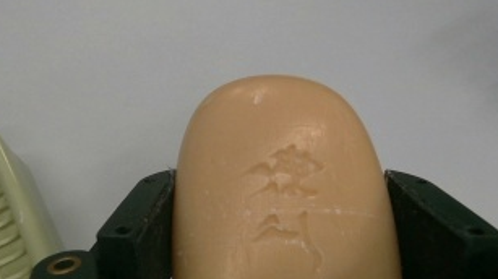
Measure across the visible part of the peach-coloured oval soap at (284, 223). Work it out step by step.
Physical size ≈ 5.3 cm
Edge pixels: (174, 223), (393, 223)
Size in pixels = 393 − 174 = 219 px
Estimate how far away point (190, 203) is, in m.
0.08
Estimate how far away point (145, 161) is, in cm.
21.3
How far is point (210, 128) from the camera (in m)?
0.09
